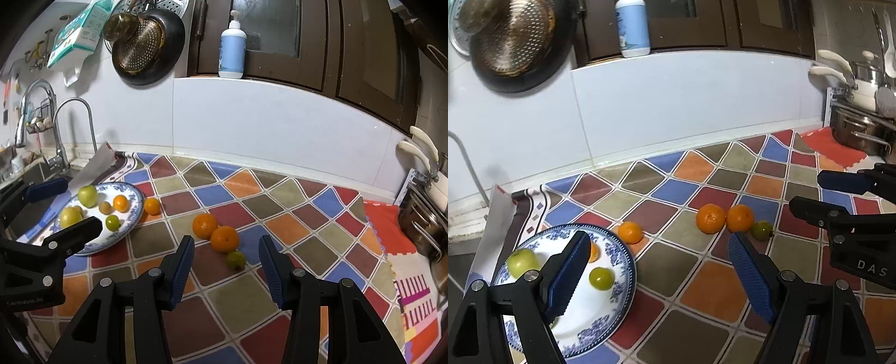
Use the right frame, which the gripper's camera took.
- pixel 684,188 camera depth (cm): 39.5
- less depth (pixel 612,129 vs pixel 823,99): pixel 612,129
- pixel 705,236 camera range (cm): 28.7
